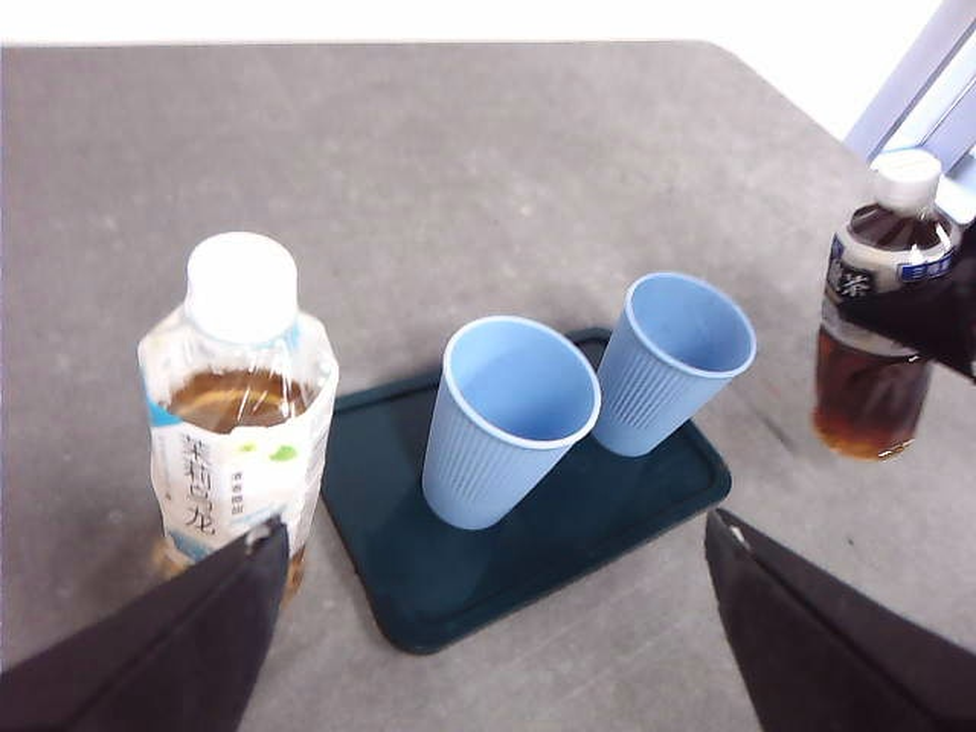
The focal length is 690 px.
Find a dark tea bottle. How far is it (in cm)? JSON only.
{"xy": [895, 243], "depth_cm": 39.2}
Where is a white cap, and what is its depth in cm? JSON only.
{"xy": [241, 278], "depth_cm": 21.1}
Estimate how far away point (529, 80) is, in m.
0.796
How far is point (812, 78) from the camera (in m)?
1.261
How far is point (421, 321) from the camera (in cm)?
51.1
